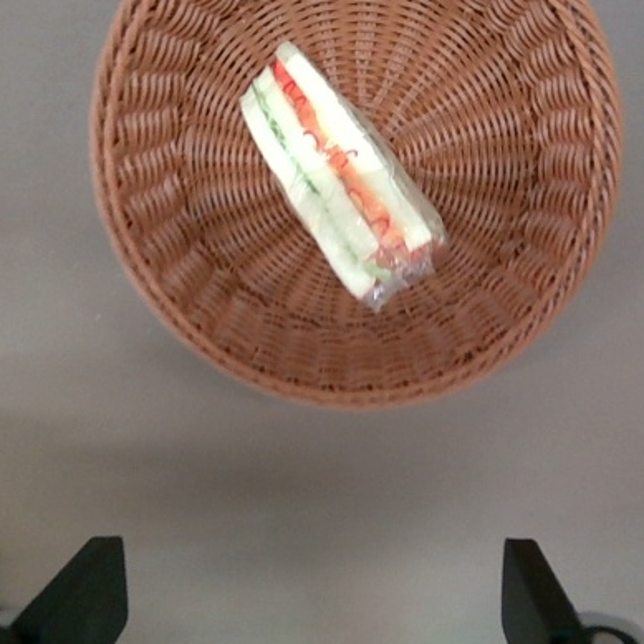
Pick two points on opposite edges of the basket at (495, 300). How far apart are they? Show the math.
Actual size ≈ 28.9 cm
Edges: (93, 171), (618, 171)
Apparent size = 618 - 93 = 525 px
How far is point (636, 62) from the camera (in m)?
0.381
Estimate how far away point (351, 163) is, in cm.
31.4
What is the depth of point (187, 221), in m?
0.406
